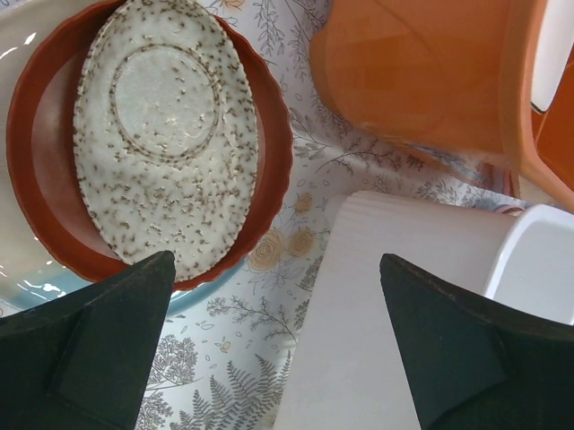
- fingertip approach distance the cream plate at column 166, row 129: 10 cm
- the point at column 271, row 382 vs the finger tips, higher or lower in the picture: lower
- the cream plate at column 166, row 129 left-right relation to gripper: left
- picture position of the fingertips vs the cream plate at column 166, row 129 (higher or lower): lower
